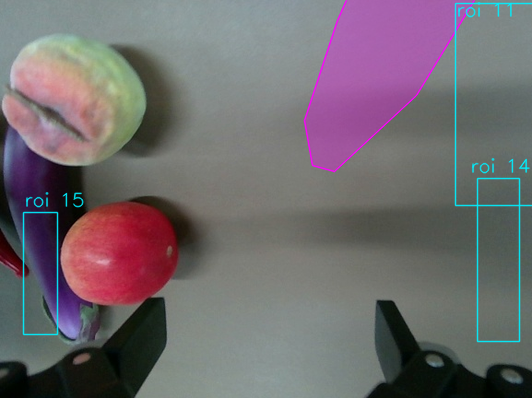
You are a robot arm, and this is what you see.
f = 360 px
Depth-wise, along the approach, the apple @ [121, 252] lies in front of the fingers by eight centimetres.
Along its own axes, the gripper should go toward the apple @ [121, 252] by eleven centimetres to the left and zero centimetres up.
